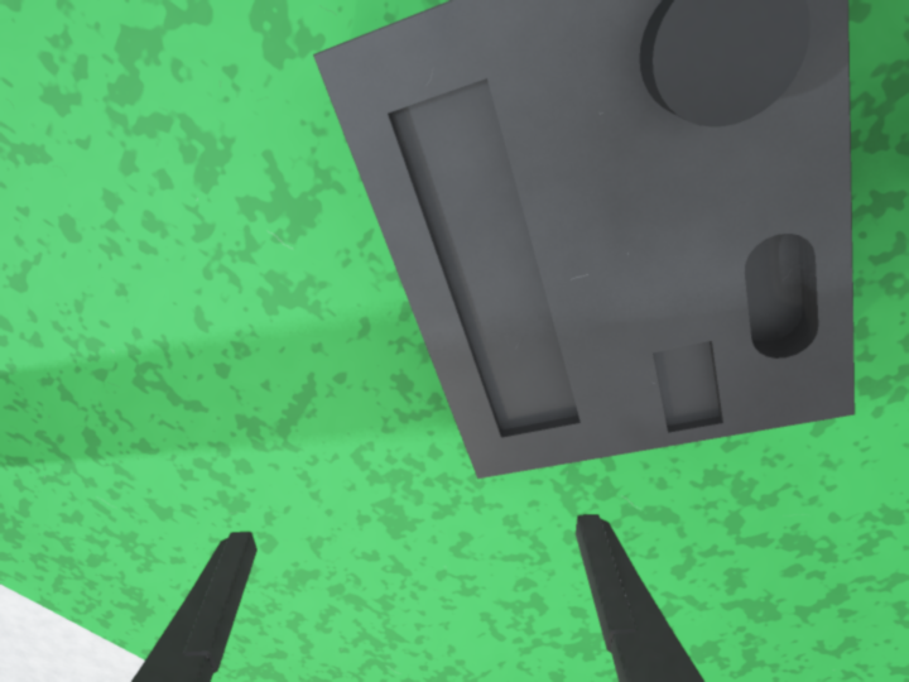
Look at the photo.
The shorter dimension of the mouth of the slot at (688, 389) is 0.7 inches.
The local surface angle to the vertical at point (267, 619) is 90°.
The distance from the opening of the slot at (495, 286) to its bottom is 0.2 inches.
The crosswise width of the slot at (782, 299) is 0.8 inches.
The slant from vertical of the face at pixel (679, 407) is 90°.
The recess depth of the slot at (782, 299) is 0.5 inches.
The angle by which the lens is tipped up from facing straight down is 29°.
